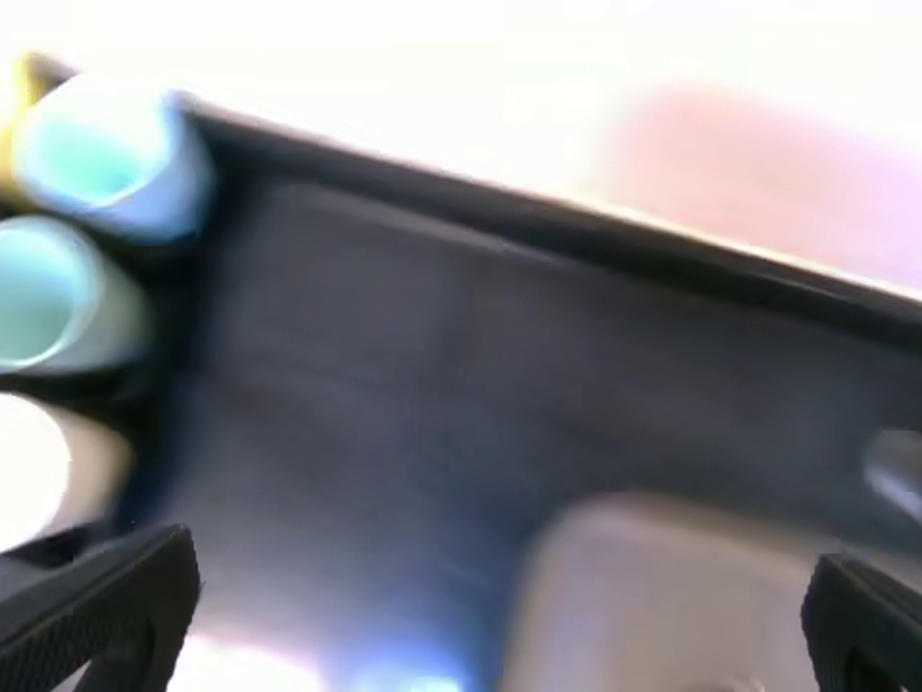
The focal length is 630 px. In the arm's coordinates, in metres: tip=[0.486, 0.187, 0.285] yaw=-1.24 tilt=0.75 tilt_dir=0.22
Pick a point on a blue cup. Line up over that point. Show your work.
Blue cup: pixel (100, 156)
Spot straight below the gripper: (494, 470)
Error right in the picture ≈ -0.195 m
Error up in the picture ≈ 0.153 m
Picture right, in the arm's axes = (cos(yaw), sin(yaw)) = (cos(-1.24), sin(-1.24)) = (0.325, -0.946)
Picture up, in the arm's axes = (-sin(yaw), cos(yaw)) = (0.946, 0.325)
Move = error right * picture right + error up * picture up = -0.195 * (0.325, -0.946) + 0.153 * (0.946, 0.325) = (0.081, 0.234) m
Target = tip + move = (0.486, 0.187) + (0.081, 0.234) = (0.567, 0.421) m
Length of the move = sqrt(0.081^2 + 0.234^2) = 0.248 m
Lined up before moving (within 0.02 m)? 0.248 >= 0.02, so no
